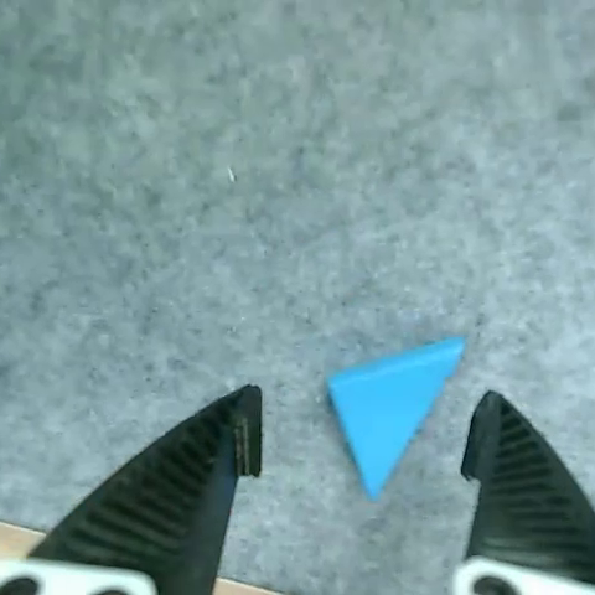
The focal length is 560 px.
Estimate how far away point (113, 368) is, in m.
0.151
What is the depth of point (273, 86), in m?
0.134
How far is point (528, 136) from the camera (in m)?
0.130
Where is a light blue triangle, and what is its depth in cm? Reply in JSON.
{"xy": [392, 399], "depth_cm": 13.8}
